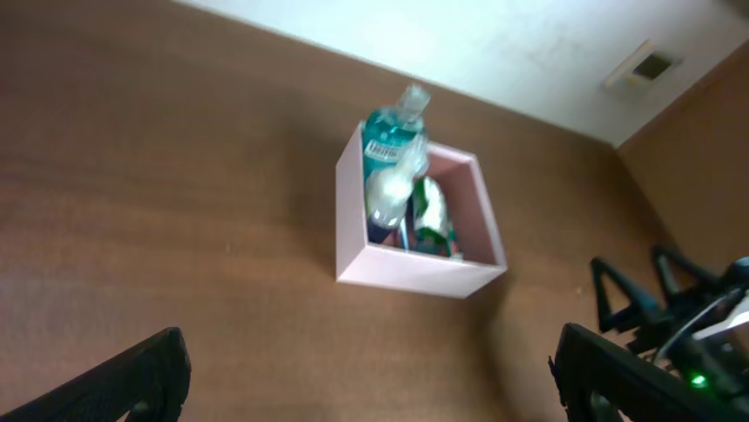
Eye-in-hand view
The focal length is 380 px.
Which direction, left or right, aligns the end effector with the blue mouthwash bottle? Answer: right
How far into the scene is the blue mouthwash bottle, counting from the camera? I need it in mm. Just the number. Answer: 467
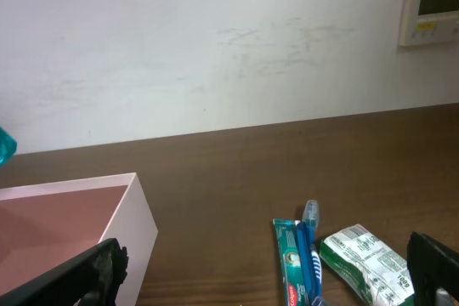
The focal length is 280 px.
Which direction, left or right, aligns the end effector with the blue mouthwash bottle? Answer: left
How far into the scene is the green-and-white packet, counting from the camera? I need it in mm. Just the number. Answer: 245
